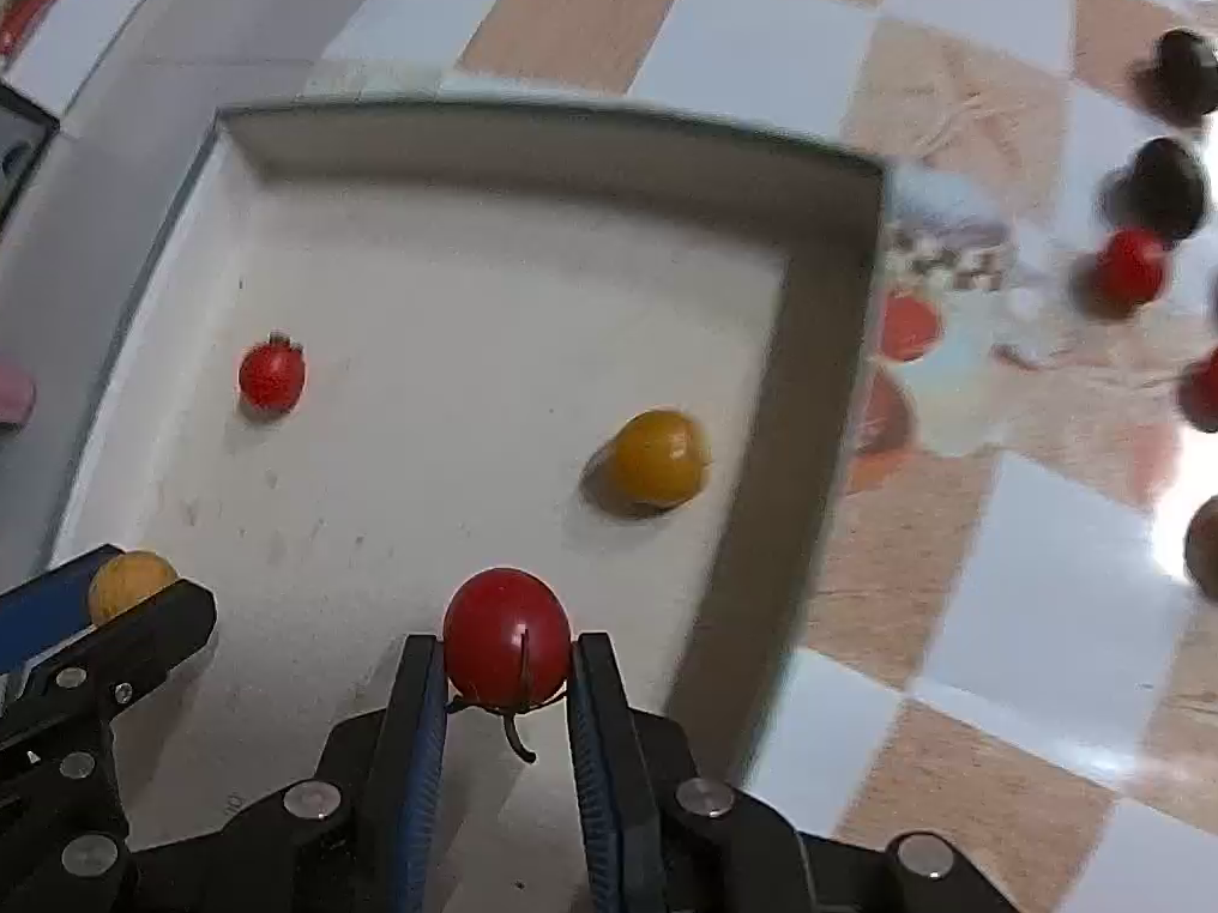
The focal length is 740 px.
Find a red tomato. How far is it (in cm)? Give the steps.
Pixel: (504, 632)
Opposite edges: (507, 568), (507, 712)
Span in pixels = 712 - 568 = 144 px
Real span ~ 2.4 cm
Depth = focal length * real span / span in pixels = 740 * 2.4 / 144 = 12.3 cm
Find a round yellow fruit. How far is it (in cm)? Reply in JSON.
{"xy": [131, 578], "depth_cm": 16.4}
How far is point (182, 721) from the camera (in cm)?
20.7
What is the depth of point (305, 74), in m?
1.079
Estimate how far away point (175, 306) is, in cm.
22.7
